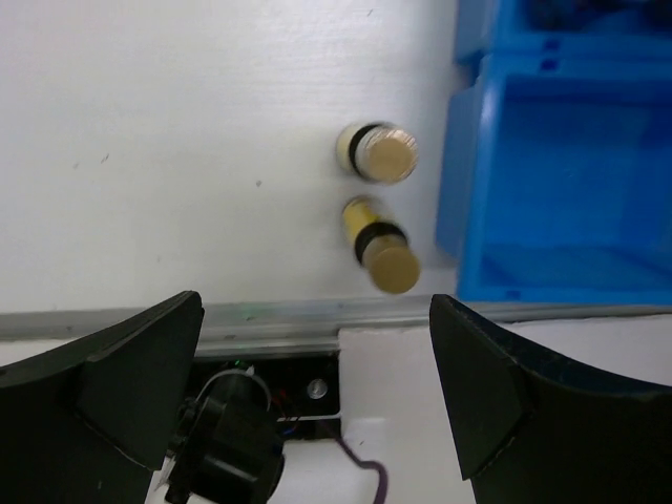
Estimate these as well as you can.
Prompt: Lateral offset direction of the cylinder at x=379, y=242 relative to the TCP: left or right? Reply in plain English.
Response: Right, no doubt.

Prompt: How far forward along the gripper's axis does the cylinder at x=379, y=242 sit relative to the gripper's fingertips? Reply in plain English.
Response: I'd say 7.4 cm.

